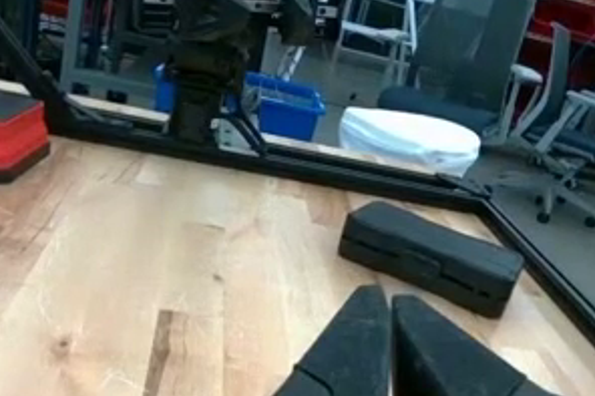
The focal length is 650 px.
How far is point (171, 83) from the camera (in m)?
0.729
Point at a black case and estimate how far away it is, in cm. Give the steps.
Position in the image: (399, 244)
Edge pixels: (347, 223), (511, 289)
Span in pixels = √((511 - 347)² + (289 - 223)²) = 177 px
Real span ≈ 15.3 cm
Depth = focal length × real span / span in pixels = 650 × 15.3 / 177 = 56.2 cm
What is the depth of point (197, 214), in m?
0.606
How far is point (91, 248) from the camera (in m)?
0.500
